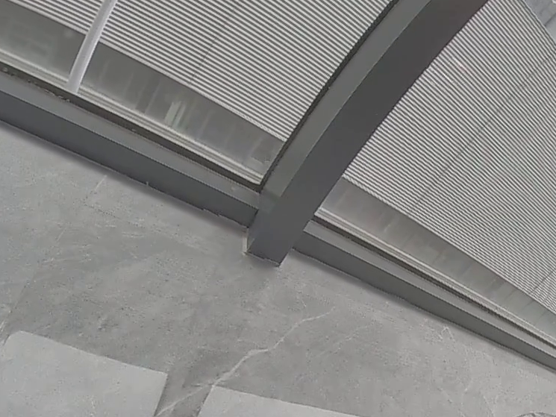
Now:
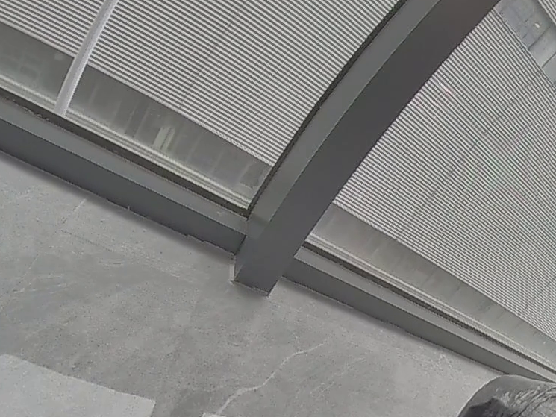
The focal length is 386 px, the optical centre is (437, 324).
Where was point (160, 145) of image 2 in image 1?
[172, 120]
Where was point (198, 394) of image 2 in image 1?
[214, 354]
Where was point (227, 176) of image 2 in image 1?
[238, 151]
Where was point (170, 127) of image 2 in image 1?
[181, 103]
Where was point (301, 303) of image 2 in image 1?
[310, 275]
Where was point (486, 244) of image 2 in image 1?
[496, 219]
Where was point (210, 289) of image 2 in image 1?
[224, 260]
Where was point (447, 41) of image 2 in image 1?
[457, 20]
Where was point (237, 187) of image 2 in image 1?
[249, 162]
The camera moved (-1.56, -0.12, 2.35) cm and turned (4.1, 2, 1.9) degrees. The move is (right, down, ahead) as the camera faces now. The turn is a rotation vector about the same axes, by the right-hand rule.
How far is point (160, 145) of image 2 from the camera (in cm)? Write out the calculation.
Same point in image 1: (172, 120)
Lens distortion: too large to triangulate
Depth by eye ≈ 51.1 cm
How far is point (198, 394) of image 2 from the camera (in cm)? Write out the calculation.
Same point in image 1: (214, 354)
Lens distortion: too large to triangulate
Depth by eye ≈ 36.8 cm
